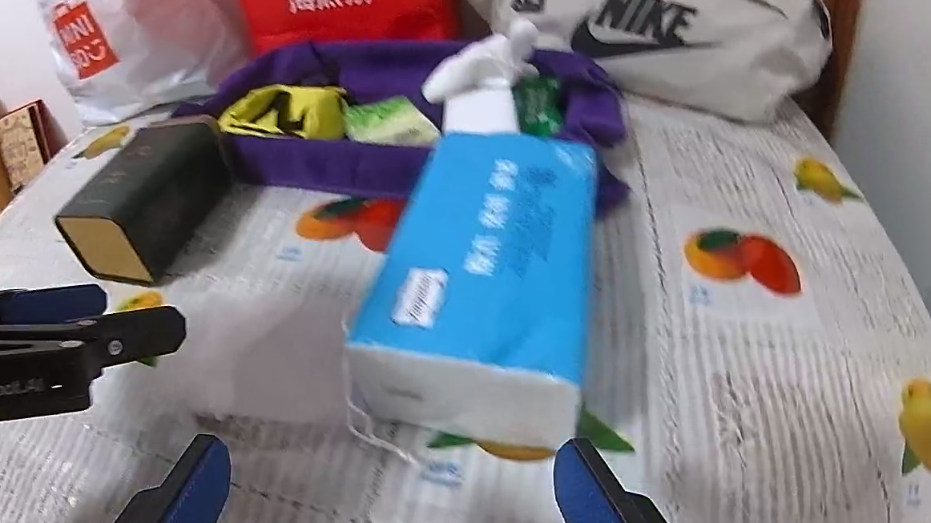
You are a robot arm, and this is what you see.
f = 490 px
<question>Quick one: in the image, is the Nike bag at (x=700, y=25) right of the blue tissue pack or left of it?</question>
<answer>Right</answer>
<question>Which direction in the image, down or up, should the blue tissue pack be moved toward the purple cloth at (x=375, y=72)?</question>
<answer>Up</answer>
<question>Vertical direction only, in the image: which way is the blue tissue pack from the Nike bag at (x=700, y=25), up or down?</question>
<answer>Down</answer>
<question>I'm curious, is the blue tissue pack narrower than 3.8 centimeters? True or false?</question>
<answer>False</answer>
